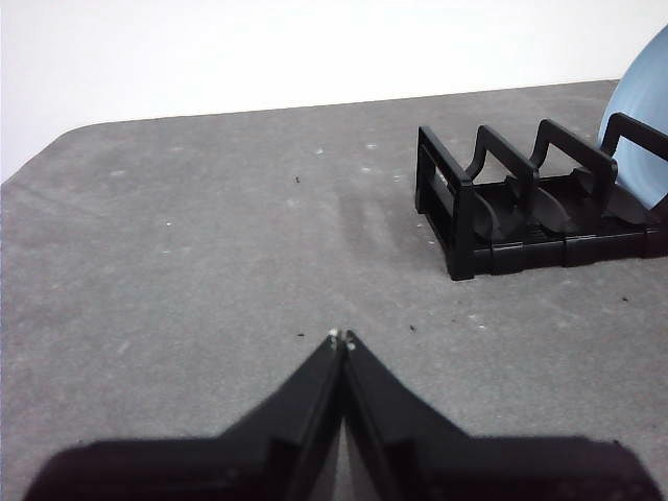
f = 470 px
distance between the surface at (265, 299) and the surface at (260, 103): 49.2 cm
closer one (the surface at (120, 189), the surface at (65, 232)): the surface at (65, 232)
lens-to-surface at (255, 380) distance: 27.6 cm
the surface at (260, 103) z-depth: 74.6 cm
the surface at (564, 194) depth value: 41.6 cm
